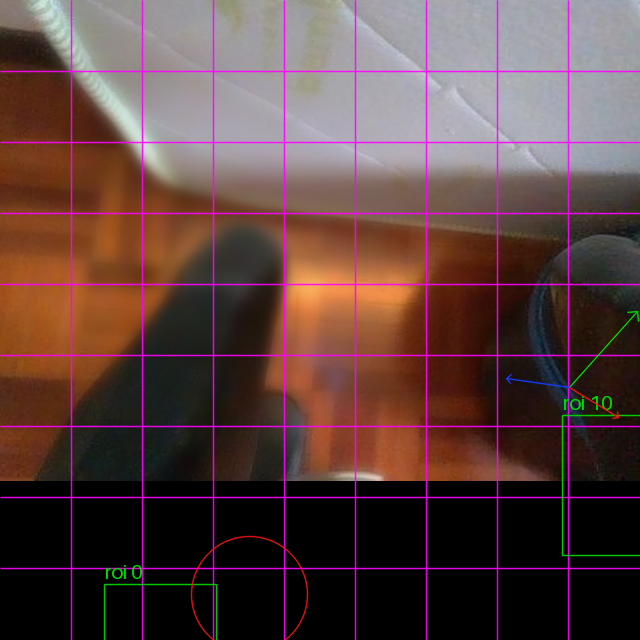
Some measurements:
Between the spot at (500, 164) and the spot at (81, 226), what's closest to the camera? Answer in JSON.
{"result": "spot at (500, 164)"}
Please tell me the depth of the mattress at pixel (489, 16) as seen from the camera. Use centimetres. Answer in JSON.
{"result_cm": 21.3}
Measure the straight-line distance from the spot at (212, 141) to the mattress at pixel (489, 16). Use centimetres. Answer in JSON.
{"result_cm": 24.6}
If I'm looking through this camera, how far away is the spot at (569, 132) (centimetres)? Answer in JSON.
{"result_cm": 33.9}
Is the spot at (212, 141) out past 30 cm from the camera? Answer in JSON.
{"result": true}
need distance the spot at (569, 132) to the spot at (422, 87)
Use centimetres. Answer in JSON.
{"result_cm": 11.4}
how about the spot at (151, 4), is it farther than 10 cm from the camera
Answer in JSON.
{"result": true}
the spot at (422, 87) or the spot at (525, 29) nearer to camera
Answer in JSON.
{"result": "spot at (525, 29)"}
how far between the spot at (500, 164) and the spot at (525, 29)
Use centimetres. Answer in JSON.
{"result_cm": 21.4}
